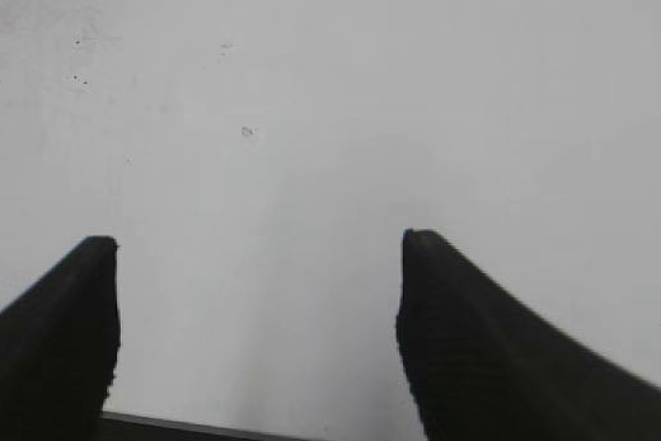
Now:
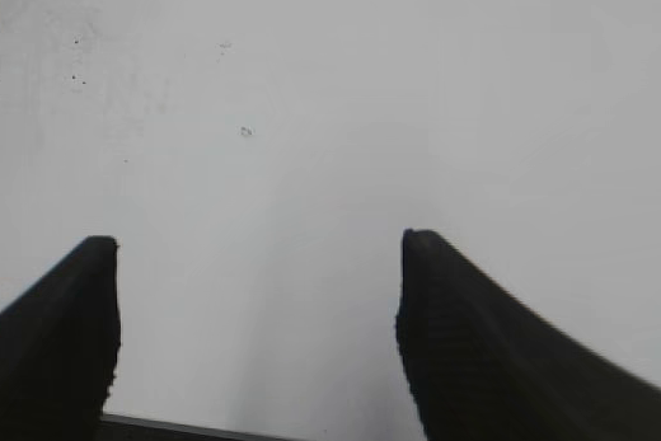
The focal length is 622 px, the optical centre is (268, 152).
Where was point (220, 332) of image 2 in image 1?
[220, 331]
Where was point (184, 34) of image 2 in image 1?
[185, 35]
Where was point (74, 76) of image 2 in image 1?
[75, 77]
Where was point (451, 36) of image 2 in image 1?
[452, 36]
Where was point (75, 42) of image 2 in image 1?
[76, 42]
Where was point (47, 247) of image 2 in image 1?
[48, 246]
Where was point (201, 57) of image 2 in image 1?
[202, 58]
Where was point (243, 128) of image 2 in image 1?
[244, 129]
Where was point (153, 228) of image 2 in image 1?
[153, 227]
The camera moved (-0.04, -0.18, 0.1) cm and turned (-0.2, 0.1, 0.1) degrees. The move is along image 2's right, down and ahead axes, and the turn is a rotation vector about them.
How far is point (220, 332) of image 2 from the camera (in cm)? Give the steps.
Same point in image 1: (220, 331)
Lens distortion: small
Corrected for the turn = (220, 331) rotated by (0.2, -0.1, -0.1) degrees = (219, 329)
Shift in y = 329 - 332 = -3 px, too small to triangulate
Estimated depth ≈ 33.5 cm
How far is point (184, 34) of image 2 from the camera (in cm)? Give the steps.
Same point in image 1: (185, 35)
Lens distortion: small
Corrected for the turn = (185, 35) rotated by (0.2, -0.1, -0.1) degrees = (184, 33)
Shift in y = 33 - 34 = -1 px, too small to triangulate
Estimated depth ≈ 47.0 cm
